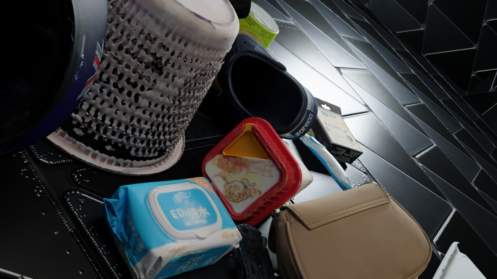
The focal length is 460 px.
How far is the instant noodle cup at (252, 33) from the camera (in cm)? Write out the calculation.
Edges: (253, 2), (221, 71)
Real size across the view ≈ 14.0 cm
Apparent size = √((253 − 221)² + (71 − 2)²) = 76 px
Distance = focal length × real size / apparent size = 460 × 14.0 / 76 = 84.7 cm
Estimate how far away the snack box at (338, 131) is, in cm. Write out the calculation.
Edges: (317, 108), (362, 153)
Real size across the view ≈ 13.1 cm
Apparent size = √((362 − 317)² + (153 − 108)²) = 64 px
Distance = focal length × real size / apparent size = 460 × 13.1 / 64 = 94.2 cm
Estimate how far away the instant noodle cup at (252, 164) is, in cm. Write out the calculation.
Edges: (224, 136), (279, 207)
Real size across the view ≈ 12.1 cm
Apparent size = √((279 − 224)² + (207 − 136)²) = 90 px
Distance = focal length × real size / apparent size = 460 × 12.1 / 90 = 61.8 cm
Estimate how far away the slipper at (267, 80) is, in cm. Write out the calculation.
Edges: (227, 54), (306, 133)
Real size across the view ≈ 17.3 cm
Apparent size = √((306 − 227)² + (133 − 54)²) = 112 px
Distance = focal length × real size / apparent size = 460 × 17.3 / 112 = 71.1 cm
